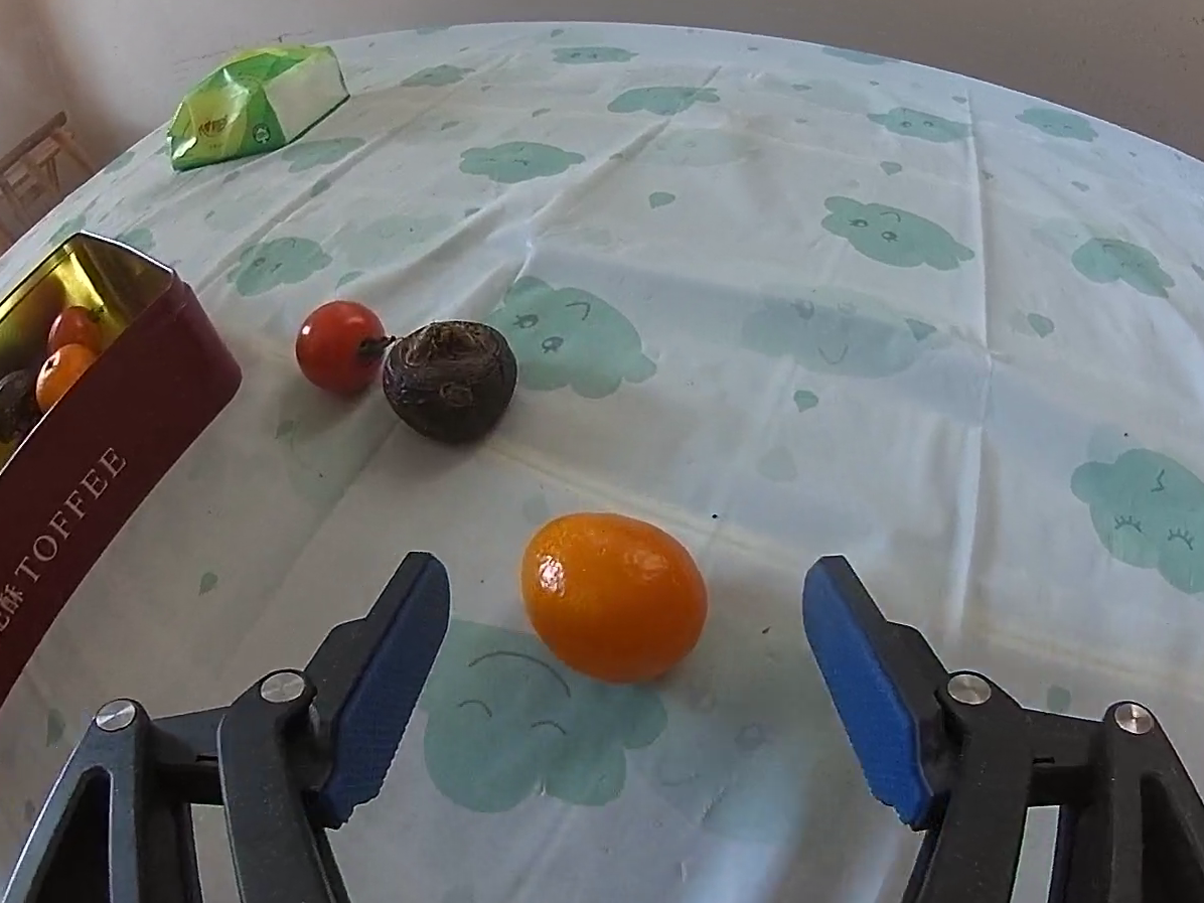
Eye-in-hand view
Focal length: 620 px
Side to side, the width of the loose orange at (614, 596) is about 0.039 m.
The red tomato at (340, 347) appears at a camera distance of 0.181 m.
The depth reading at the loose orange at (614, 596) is 0.113 m.
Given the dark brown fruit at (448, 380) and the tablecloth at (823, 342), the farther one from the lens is the tablecloth.
